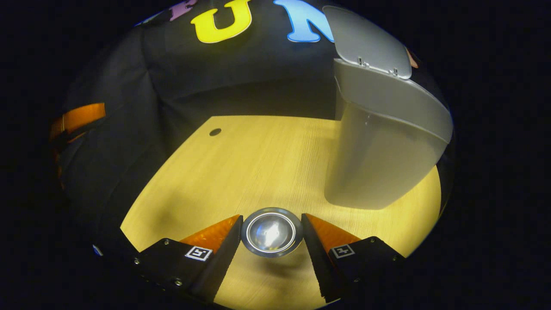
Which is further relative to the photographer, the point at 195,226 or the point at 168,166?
the point at 168,166

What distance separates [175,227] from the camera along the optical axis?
0.771ft

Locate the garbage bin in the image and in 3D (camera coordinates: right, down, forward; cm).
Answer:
(379, 159), at (11.6, 0.2, 11.8)

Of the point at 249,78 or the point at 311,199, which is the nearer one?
the point at 311,199

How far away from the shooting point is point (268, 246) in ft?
0.350

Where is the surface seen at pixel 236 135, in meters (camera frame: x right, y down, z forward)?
(-0.120, -0.087, 0.435)

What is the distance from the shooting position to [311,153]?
349mm

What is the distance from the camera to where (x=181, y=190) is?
311mm

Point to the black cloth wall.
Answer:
(129, 86)

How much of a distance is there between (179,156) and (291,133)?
1.315ft

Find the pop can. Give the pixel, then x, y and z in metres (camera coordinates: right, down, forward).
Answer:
(271, 232), at (-0.001, 0.082, 0.116)

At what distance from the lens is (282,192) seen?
28.3 centimetres

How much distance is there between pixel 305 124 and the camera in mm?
435

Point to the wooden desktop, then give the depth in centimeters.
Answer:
[258, 163], 34.4 centimeters

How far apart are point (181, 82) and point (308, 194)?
69.3cm

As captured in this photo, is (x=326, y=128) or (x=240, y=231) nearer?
(x=240, y=231)

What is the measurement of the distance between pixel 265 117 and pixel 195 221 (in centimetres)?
44.0

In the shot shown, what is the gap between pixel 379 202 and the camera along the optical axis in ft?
0.613

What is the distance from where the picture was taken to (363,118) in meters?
0.099

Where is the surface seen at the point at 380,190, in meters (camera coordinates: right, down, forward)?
(0.165, 0.055, 0.158)

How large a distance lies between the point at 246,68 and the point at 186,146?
387 millimetres
